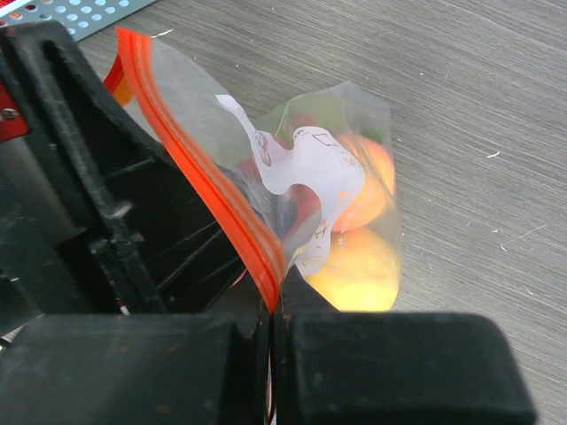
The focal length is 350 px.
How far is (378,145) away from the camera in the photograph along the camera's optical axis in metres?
0.318

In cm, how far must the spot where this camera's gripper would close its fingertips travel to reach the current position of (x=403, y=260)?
23.0

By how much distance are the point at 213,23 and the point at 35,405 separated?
37.3 cm

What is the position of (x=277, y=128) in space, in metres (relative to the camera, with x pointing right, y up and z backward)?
(-0.001, 0.083, -0.330)

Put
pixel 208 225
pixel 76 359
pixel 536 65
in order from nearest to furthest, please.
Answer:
1. pixel 76 359
2. pixel 208 225
3. pixel 536 65

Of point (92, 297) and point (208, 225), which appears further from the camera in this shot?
point (208, 225)

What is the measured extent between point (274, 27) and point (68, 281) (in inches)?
12.54

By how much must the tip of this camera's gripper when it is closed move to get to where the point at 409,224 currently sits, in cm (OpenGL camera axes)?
(13.0, 1.0, -18.9)

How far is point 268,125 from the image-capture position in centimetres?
33.4

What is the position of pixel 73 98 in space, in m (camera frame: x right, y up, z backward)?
(-0.049, 0.028, -0.083)

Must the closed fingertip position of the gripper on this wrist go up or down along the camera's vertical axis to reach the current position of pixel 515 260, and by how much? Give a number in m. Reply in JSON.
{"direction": "down", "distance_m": 0.025}

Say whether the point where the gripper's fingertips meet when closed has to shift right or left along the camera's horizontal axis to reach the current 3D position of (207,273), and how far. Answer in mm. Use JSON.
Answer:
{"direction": "left", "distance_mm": 24}

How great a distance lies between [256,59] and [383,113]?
0.437ft

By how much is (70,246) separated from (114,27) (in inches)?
13.39

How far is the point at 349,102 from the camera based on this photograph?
0.329 metres

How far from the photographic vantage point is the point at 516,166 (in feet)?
1.066

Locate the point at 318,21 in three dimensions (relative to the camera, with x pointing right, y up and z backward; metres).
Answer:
(0.038, 0.186, -0.329)

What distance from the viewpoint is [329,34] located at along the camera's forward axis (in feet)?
1.081

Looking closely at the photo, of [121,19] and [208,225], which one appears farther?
[121,19]

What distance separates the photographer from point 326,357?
32 millimetres

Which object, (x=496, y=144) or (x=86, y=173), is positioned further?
(x=496, y=144)

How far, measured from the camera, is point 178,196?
4.52 inches

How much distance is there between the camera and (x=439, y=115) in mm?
327

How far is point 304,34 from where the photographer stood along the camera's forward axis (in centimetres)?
33.1

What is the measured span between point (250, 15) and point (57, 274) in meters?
0.325

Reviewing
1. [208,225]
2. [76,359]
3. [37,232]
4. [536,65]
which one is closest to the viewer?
[76,359]

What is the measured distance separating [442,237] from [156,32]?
1.141 ft
